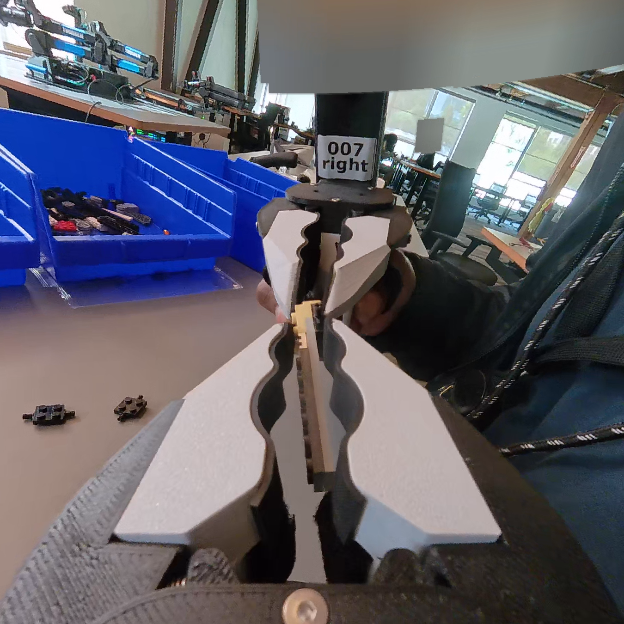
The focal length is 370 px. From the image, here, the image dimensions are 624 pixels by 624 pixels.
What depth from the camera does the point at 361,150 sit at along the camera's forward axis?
26.6 centimetres

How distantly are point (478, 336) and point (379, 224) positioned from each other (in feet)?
0.515

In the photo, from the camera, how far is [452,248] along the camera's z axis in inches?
124.79

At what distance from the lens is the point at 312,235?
8.72 inches

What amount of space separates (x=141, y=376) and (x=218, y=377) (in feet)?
0.744

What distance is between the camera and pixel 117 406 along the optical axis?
25.2 cm

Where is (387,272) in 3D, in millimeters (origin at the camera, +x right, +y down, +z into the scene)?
(53, -25, 275)

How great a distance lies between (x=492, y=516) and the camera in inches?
2.47

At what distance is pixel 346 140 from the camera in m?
0.263

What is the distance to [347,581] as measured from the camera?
18.6 cm

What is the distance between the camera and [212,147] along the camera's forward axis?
15.436ft

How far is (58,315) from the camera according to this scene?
333mm

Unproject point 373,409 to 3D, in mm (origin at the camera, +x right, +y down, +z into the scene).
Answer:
(15, 24, 88)

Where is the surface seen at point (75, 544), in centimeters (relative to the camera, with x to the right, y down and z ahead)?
(-4.0, 3.9, 5.7)
